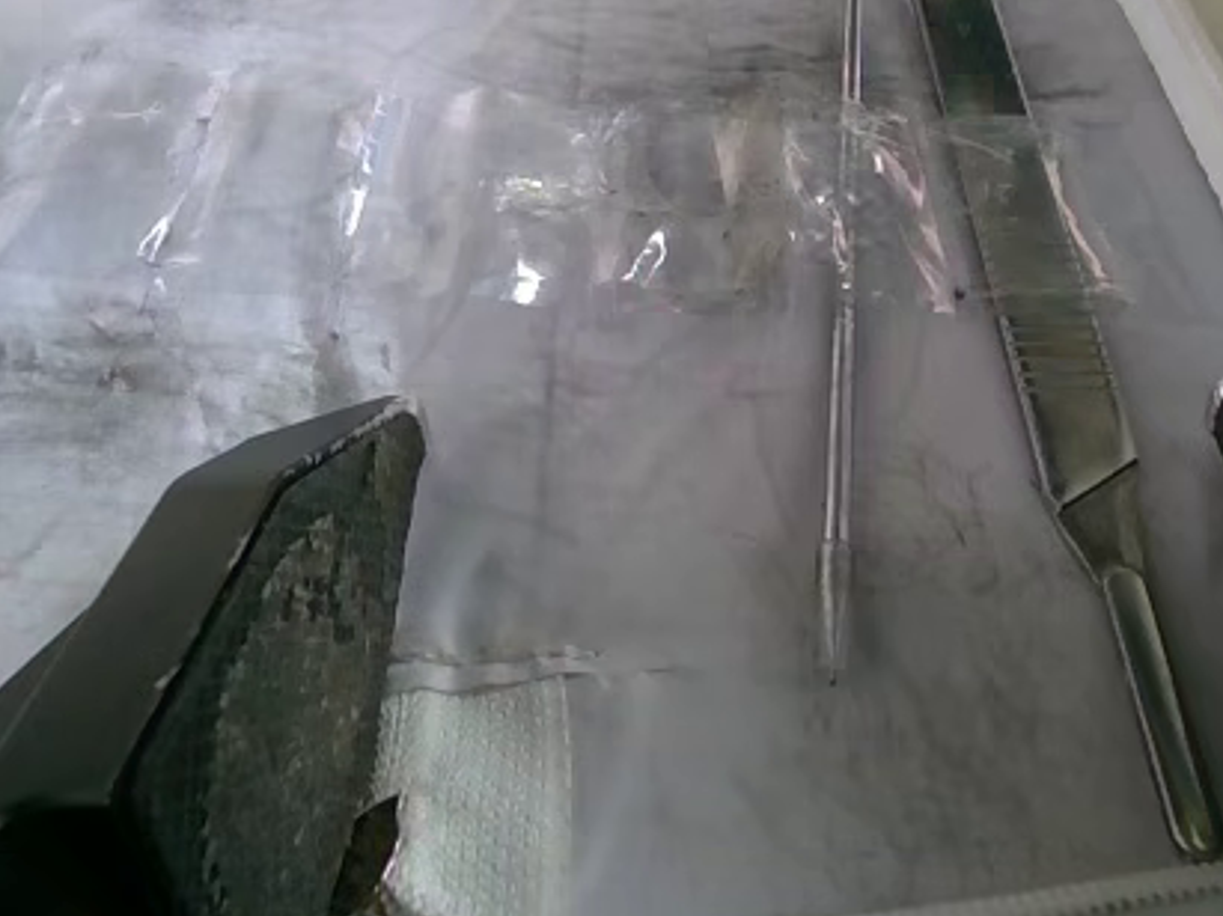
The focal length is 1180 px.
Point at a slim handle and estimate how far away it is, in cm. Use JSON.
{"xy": [1194, 825], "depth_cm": 8.0}
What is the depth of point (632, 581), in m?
0.096
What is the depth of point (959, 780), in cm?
8.4
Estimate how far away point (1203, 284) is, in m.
0.116
